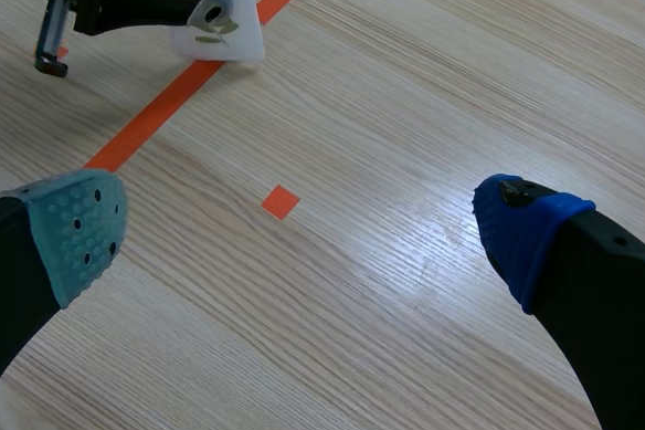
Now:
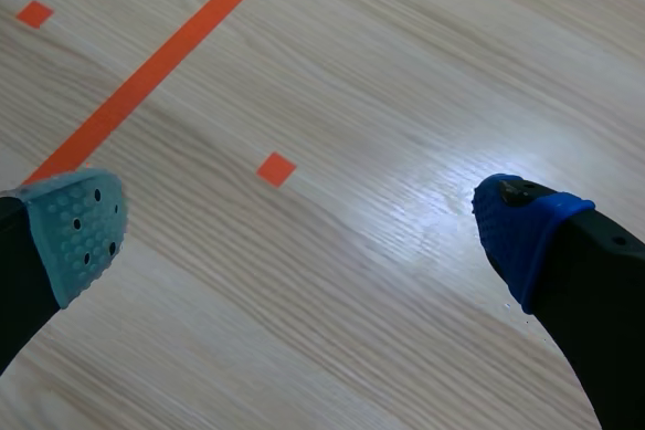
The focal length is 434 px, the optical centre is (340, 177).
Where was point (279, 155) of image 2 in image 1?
[284, 188]
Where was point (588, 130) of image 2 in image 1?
[581, 164]
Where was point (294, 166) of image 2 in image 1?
[297, 199]
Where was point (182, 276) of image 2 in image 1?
[186, 307]
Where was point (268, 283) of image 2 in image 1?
[272, 314]
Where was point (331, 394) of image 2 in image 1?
[335, 427]
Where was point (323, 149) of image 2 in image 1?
[325, 182]
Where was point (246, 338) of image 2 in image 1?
[249, 370]
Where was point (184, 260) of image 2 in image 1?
[189, 291]
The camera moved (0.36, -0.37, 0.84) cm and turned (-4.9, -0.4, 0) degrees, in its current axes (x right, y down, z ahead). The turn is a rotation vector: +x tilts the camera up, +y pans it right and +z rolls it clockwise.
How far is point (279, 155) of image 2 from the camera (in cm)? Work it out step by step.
In image 1: (284, 188)
Lens distortion: small
Corrected for the turn = (284, 188) rotated by (4.9, 0.4, 0) degrees = (287, 151)
Shift in x = 287 − 279 = 8 px, too small to triangulate
Estimated depth ≈ 30.2 cm
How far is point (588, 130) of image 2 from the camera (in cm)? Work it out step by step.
In image 1: (581, 164)
Lens distortion: small
Corrected for the turn = (581, 164) rotated by (4.9, 0.4, 0) degrees = (587, 127)
Shift in y = 127 − 130 = -3 px, too small to triangulate
Estimated depth ≈ 34.2 cm
